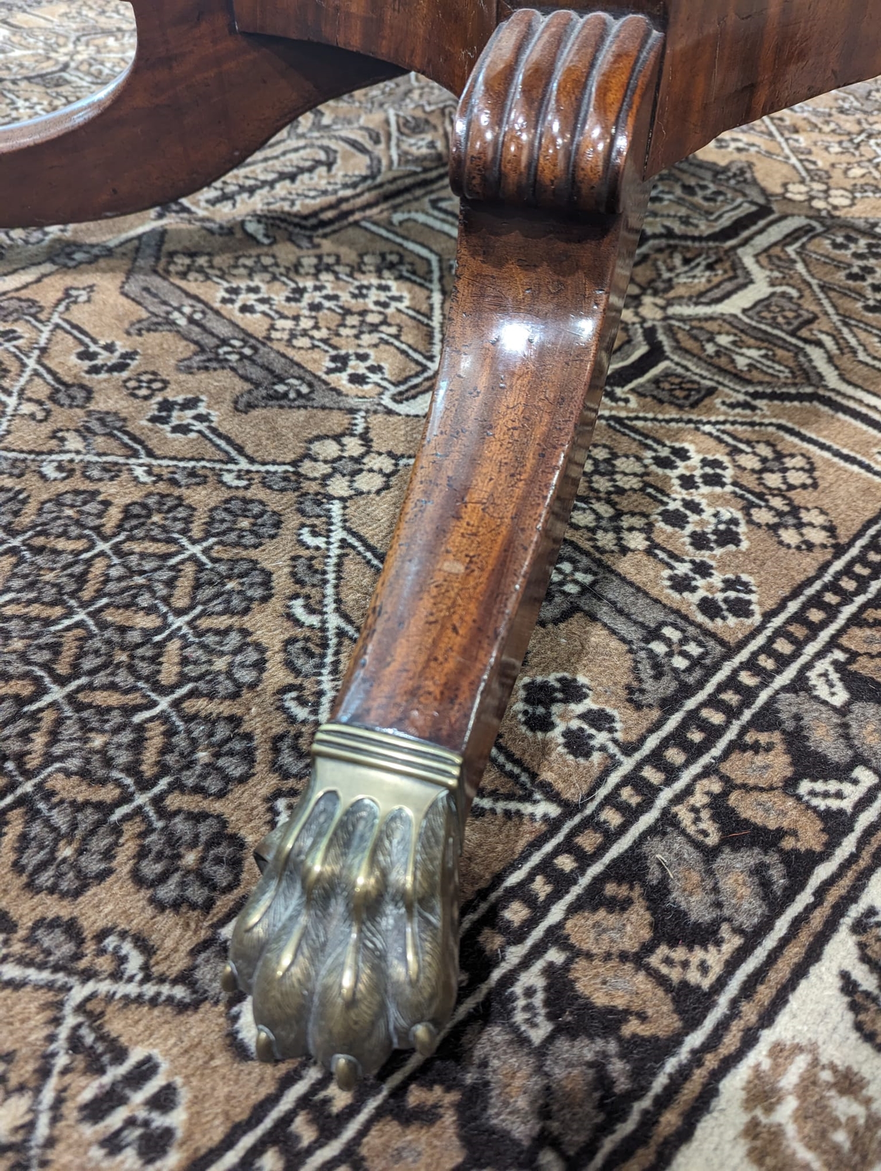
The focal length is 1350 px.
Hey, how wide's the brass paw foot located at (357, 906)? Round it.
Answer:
6 cm
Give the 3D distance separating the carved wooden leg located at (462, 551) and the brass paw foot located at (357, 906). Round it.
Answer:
12 cm
